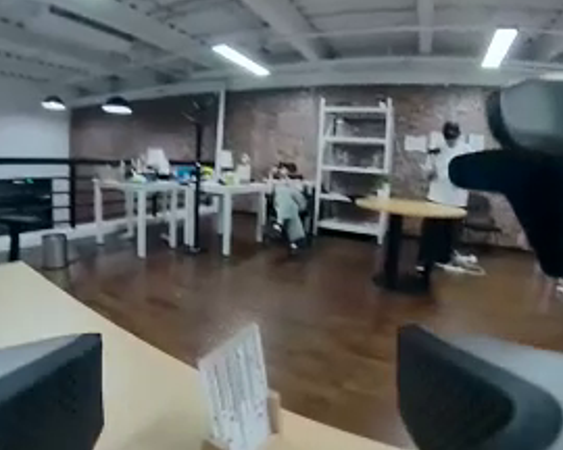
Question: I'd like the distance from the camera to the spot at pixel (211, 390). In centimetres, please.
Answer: Depth: 27.2 cm.

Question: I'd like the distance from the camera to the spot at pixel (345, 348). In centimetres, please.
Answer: Depth: 182.0 cm.

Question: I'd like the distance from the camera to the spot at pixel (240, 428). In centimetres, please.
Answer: Depth: 30.4 cm.

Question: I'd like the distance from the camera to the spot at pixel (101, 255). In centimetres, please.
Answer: Depth: 288.5 cm.

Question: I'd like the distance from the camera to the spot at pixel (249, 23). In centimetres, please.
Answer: Depth: 368.9 cm.

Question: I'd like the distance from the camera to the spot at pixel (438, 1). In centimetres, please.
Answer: Depth: 269.6 cm.

